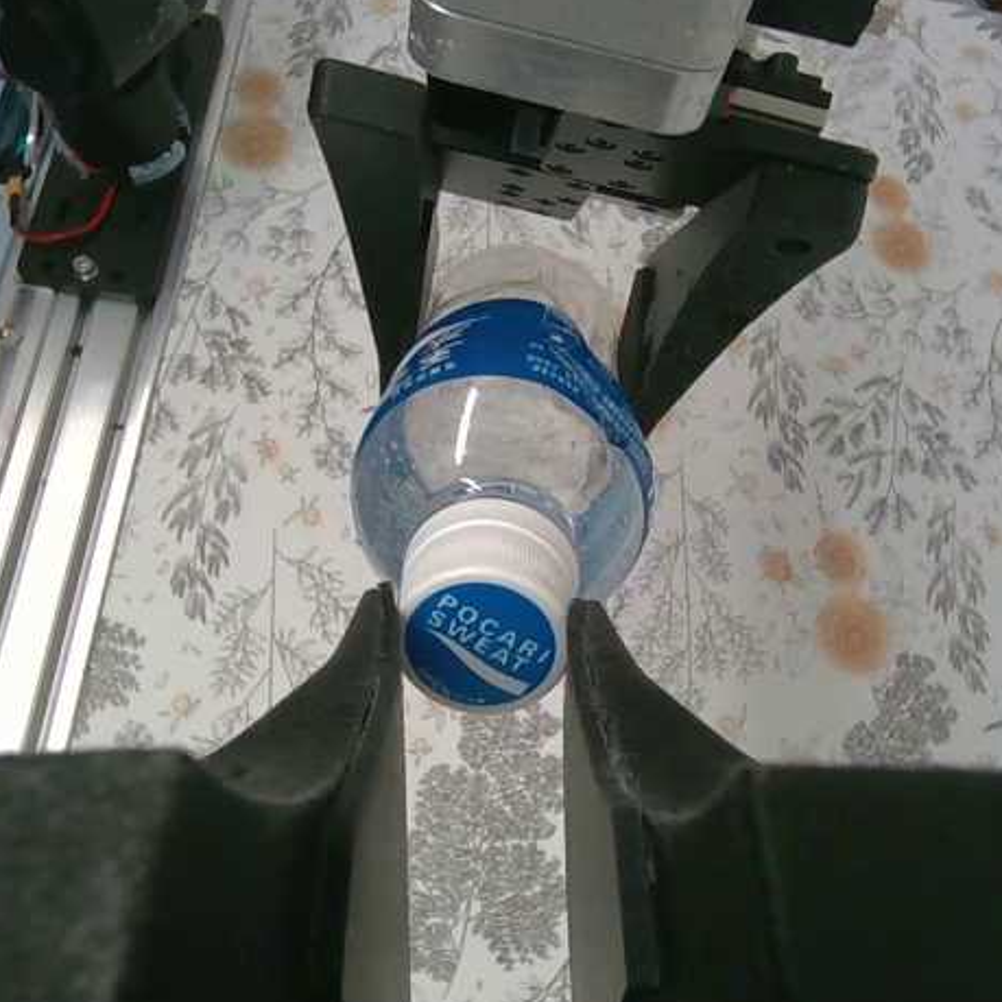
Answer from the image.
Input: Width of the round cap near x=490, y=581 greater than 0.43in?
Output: yes
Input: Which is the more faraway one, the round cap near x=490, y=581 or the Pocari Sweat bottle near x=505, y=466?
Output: The Pocari Sweat bottle lies farther out.
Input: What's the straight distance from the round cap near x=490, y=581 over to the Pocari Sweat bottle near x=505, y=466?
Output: It's about 3cm.
